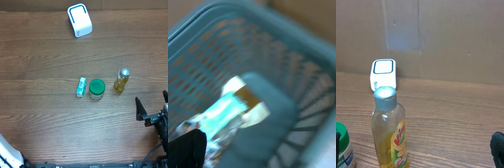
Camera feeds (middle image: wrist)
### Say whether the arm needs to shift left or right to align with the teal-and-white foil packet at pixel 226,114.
left

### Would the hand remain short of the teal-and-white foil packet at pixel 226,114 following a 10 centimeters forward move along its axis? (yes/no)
yes

